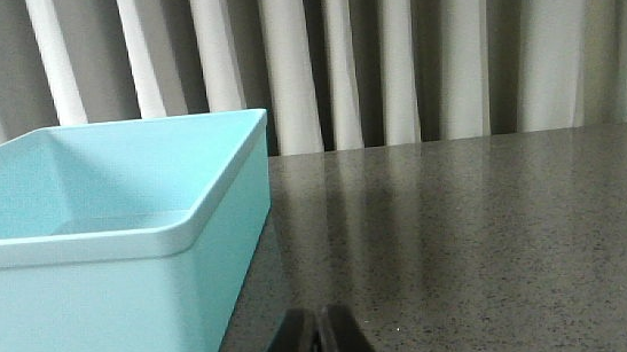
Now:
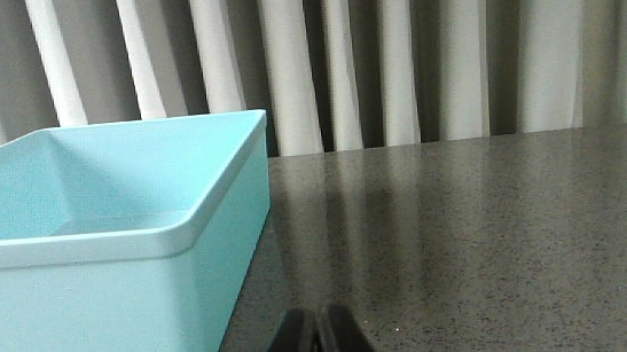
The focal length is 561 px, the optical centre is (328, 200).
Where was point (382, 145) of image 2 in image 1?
[382, 144]
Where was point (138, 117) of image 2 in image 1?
[138, 116]
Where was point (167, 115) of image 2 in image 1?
[167, 114]
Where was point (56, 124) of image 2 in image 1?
[56, 123]
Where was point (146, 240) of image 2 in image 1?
[145, 239]
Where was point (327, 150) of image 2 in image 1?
[327, 149]
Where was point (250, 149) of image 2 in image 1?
[250, 148]
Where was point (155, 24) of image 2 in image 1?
[155, 23]
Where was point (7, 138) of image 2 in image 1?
[7, 137]
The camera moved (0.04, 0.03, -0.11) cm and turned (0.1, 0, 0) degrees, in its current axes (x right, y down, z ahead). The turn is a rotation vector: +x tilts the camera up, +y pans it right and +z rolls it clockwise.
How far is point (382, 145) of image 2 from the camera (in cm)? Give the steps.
In image 1: (382, 144)
Lens distortion: small
Without the rotation = (382, 144) rotated by (-0.1, 0, 0) degrees = (382, 145)
Parallax in x = 382 - 382 = 0 px, too small to triangulate
Depth ≈ 80.8 cm
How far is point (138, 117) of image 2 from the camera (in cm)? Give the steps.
In image 1: (138, 116)
Lens distortion: small
Without the rotation = (138, 116) rotated by (-0.1, 0, 0) degrees = (138, 117)
Parallax in x = 138 - 138 = 0 px, too small to triangulate
Depth ≈ 81.4 cm
